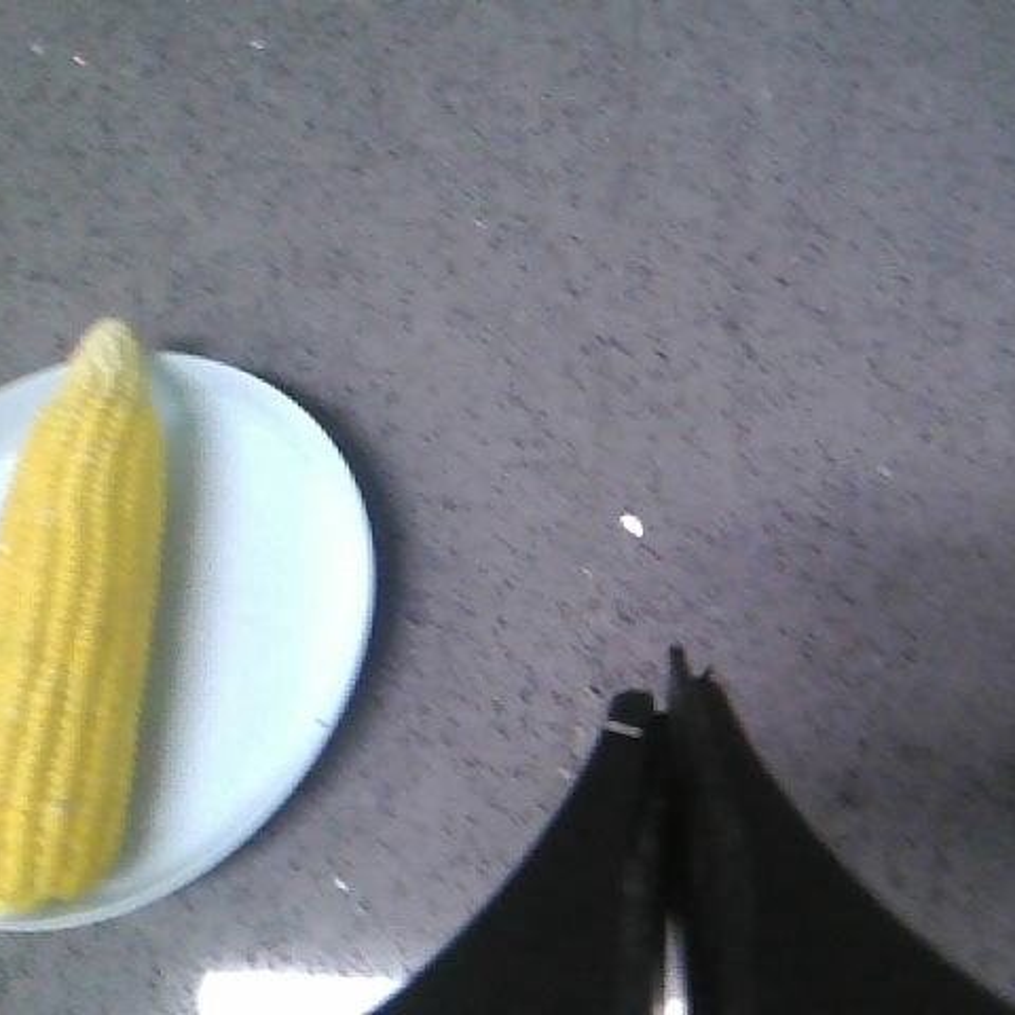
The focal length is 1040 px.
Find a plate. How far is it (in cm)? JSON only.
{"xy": [267, 565], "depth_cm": 34.2}
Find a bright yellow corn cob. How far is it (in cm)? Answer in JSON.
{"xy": [75, 559], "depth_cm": 30.7}
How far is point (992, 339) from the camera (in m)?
0.349
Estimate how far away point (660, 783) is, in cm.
9.3
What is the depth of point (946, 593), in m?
0.323
